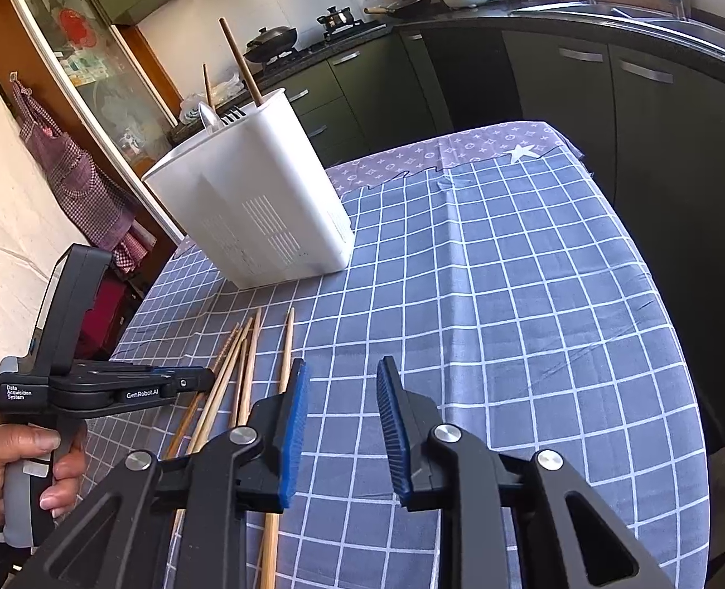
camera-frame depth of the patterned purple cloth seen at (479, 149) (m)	0.36
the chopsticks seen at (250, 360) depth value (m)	0.27
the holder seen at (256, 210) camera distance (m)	0.26
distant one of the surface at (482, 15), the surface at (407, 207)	surface at (482, 15)
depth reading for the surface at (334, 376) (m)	0.23
